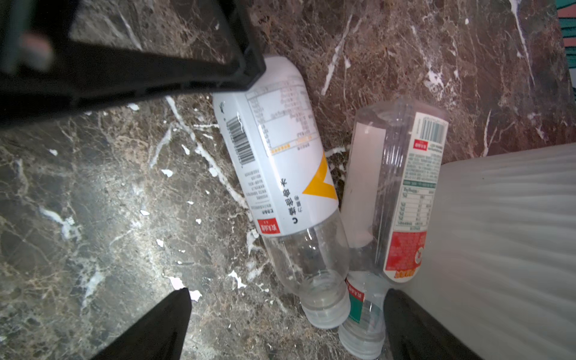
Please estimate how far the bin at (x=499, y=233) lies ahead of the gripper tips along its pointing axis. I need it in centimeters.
4.1 centimeters
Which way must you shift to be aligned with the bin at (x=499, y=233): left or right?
right
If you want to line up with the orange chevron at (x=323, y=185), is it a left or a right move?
right
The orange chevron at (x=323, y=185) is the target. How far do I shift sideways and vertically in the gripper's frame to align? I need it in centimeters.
2.7 centimeters right, 2.8 centimeters up
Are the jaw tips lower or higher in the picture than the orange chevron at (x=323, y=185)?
lower
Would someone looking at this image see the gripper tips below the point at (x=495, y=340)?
no
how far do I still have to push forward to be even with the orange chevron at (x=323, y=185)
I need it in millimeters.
57 millimeters
